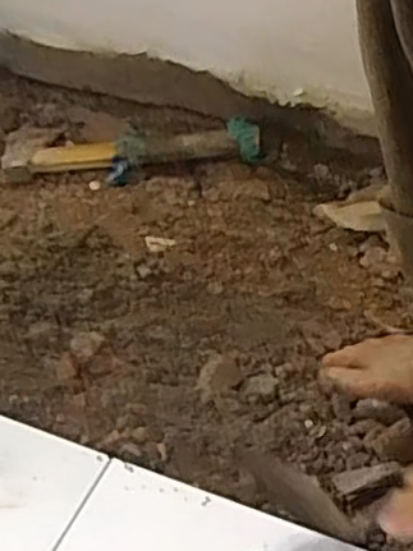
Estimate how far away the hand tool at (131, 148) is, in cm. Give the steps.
Opposite edges: (29, 169), (261, 136)
True size across the view ≈ 29.1 cm
Size in pixels = sqrt((261 - 29)^2 + (169 - 136)^2) = 234 px
Focal length ≈ 780 px
Distance = focal length * true size / size in pixels = 780 * 29.1 / 234 = 97.0 cm
